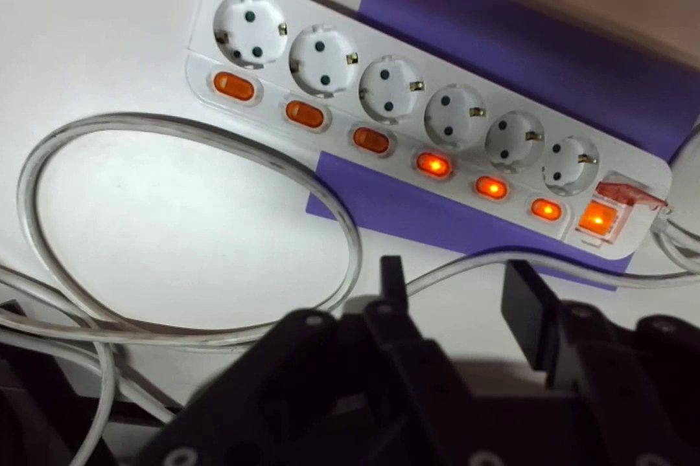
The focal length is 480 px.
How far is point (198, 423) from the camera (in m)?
0.084
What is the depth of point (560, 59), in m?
0.324
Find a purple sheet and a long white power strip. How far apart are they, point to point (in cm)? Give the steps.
Purple sheet: at (619, 89), depth: about 33.6 cm
Long white power strip: at (349, 92), depth: about 27.3 cm
Difference across the image: about 18.9 cm
Depth difference = 33.6 - 27.3 = 6.3 cm
Distance = sqrt(difference across the image^2 + depth difference^2) = sqrt(18.9^2 + 6.3^2) = 19.9 cm
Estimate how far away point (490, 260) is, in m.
0.355
